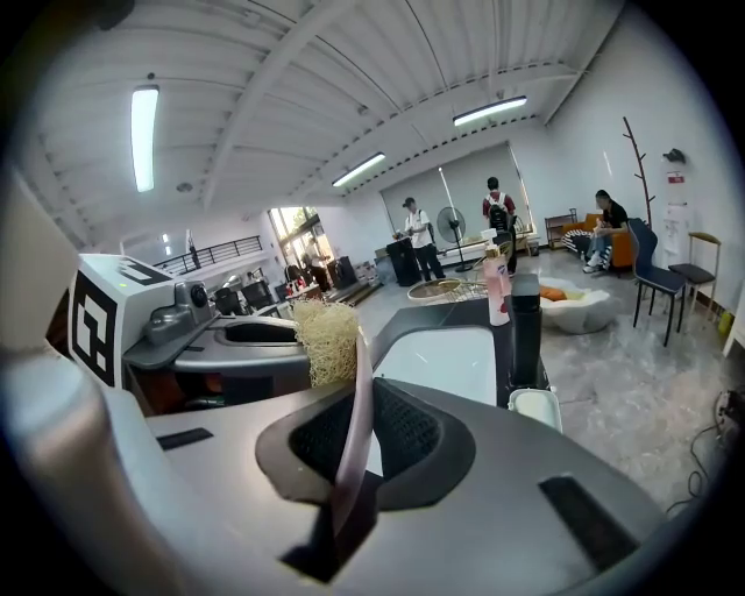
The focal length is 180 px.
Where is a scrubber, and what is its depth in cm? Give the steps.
Position in the image: (328, 339)
Edge pixels: (302, 344), (357, 335)
Span in pixels = √((357 - 302)² + (344 - 335)²) = 56 px
Physical span ≈ 3.5 cm
Distance from the camera = focal length · physical span / span in pixels = 180 · 3.5 / 56 = 11.2 cm
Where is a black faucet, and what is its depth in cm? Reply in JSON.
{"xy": [525, 331], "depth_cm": 21.0}
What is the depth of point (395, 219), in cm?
473.9
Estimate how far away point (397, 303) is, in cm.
324.9
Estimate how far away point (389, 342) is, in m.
0.585
